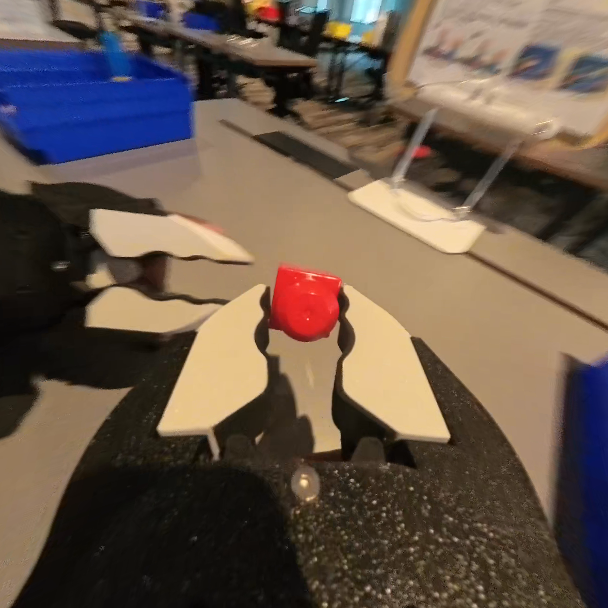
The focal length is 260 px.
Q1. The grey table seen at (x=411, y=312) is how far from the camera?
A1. 0.317m

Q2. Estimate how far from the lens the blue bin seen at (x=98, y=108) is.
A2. 0.410m

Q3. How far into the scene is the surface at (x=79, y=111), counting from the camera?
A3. 0.393m

